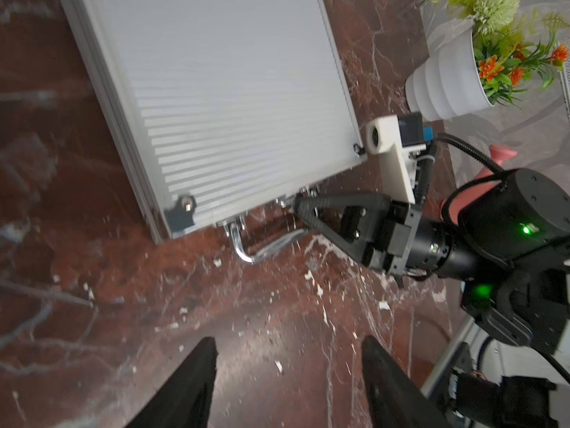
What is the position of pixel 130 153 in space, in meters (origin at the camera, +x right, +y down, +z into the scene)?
(-0.085, -0.031, 0.133)

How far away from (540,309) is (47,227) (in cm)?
39.1

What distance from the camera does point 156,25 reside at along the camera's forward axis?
137 millimetres

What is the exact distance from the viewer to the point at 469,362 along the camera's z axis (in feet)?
1.569

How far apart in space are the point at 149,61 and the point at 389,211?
216 mm

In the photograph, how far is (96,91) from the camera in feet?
0.545

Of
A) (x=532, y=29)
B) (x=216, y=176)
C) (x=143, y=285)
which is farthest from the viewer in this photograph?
(x=532, y=29)

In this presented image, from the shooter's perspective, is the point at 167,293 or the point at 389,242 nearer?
the point at 167,293

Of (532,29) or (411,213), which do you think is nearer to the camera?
(411,213)

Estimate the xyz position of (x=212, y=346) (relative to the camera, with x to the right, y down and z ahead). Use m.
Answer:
(-0.028, 0.048, 0.094)

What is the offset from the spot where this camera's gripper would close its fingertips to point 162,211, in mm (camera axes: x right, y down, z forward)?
(-67, -51, 35)

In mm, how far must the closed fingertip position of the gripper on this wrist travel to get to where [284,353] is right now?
164

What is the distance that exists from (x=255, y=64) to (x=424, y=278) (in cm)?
27.7

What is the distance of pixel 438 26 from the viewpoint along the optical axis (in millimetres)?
599

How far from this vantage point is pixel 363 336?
315 mm

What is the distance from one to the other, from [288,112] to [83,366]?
21.7 centimetres

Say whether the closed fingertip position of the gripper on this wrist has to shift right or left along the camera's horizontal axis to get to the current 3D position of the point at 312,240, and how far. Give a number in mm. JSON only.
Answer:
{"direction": "right", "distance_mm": 31}

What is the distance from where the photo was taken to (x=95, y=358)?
0.505 feet

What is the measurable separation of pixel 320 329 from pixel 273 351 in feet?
0.211

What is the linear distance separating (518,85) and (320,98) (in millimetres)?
395

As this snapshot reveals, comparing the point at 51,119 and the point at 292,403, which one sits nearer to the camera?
the point at 51,119

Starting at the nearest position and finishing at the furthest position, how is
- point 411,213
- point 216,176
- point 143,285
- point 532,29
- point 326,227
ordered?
point 216,176 < point 143,285 < point 411,213 < point 326,227 < point 532,29

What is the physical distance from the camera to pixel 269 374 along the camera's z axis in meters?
0.226

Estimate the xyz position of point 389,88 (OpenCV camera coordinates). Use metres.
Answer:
(0.191, -0.214, 0.436)

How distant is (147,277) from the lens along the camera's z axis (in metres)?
0.176

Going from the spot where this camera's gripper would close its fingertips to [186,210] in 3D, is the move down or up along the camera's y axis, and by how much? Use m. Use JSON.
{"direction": "up", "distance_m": 0.052}

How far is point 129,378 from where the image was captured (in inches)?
6.42
